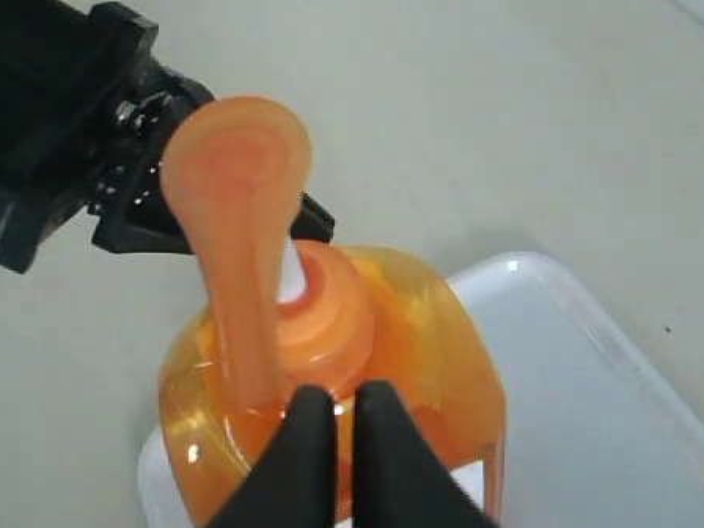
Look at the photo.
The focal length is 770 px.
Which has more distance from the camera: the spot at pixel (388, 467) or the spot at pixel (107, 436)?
spot at pixel (107, 436)
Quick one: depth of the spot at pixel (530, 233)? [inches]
18.4
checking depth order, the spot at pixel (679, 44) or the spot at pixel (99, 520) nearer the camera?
spot at pixel (99, 520)
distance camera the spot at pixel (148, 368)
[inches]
17.6
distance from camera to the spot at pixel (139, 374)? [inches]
17.5
